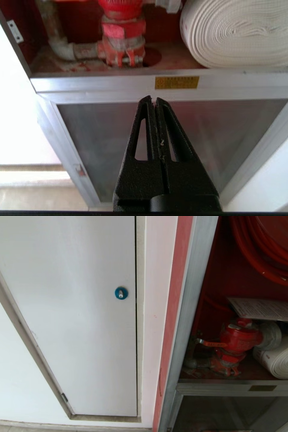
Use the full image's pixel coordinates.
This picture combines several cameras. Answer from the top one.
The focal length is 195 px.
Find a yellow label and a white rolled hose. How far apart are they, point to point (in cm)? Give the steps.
Yellow label: at (177, 82), depth ≈ 42.2 cm
White rolled hose: at (253, 30), depth ≈ 38.6 cm
Gap in the image plane ≈ 17.6 cm
Depth gap = 42.2 - 38.6 = 3.6 cm
Total distance = sqrt(gap in the image plane^2 + depth gap^2) = sqrt(17.6^2 + 3.6^2) = 18.0 cm
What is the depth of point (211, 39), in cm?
39.6
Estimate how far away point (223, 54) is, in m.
0.415
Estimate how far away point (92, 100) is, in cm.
46.1
